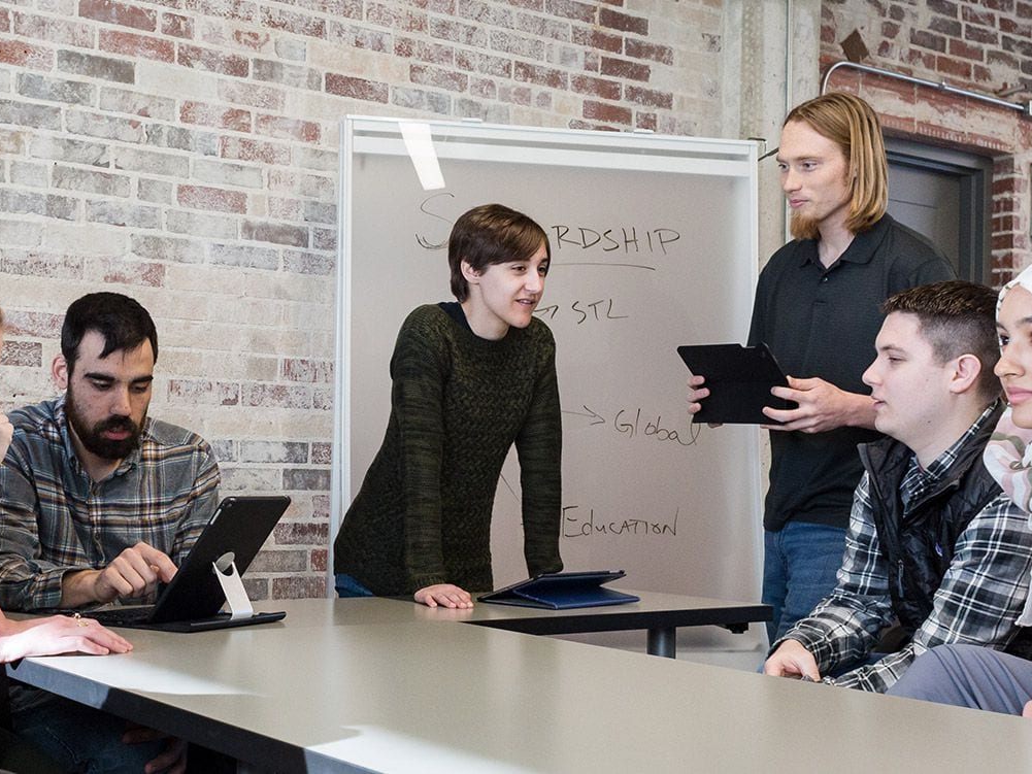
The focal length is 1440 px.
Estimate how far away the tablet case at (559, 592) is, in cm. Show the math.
Endpoints: (479, 600), (635, 595)
True size ~ 30.6 cm
Size in pixels = sqrt((635 - 479)**2 + (600 - 595)**2) = 156 px
Depth = focal length * true size / size in pixels = 1440 * 30.6 / 156 = 282.5 cm
